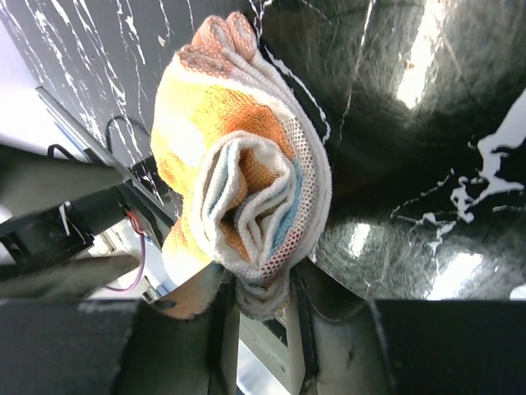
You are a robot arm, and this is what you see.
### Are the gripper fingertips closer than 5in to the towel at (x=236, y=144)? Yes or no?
yes

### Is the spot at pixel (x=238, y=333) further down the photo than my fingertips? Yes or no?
yes

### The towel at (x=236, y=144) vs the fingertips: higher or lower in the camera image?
higher

